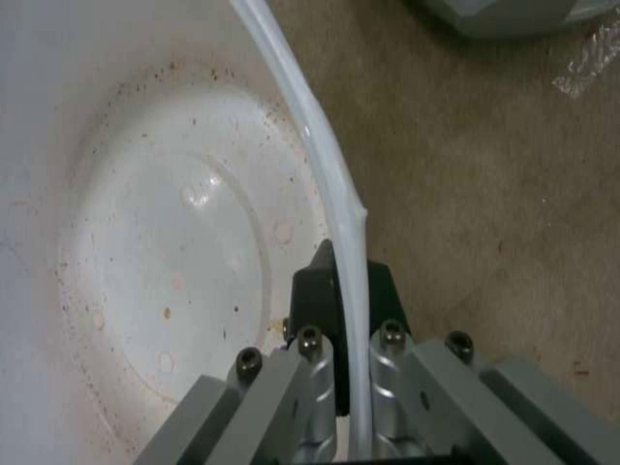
From the camera, how far is pixel (223, 93)? No need to be exact. Write numbers in words.
=> eighteen centimetres
How far is pixel (584, 358) from me, looking through this camera? No need to be exact. Write numbers in words.
=> fifty-nine centimetres
Depth to pixel (133, 301), please. No need to be exact. Write numbers in words.
=> twenty-one centimetres
Compute the norm of the vector from pixel (223, 93) to pixel (584, 358). No need to be exact. Write numbers in words.
=> seventy-four centimetres
How distant is pixel (133, 301) from pixel (380, 216)? No need to be exact. Write numbers in words.
=> fifty centimetres
Find the depth of pixel (380, 216). No need to be exact. Write numbers in words.
=> sixty-three centimetres
If I'm looking through this camera, how far away is pixel (277, 142)? No need to be exact. Write numbers in words.
=> eighteen centimetres
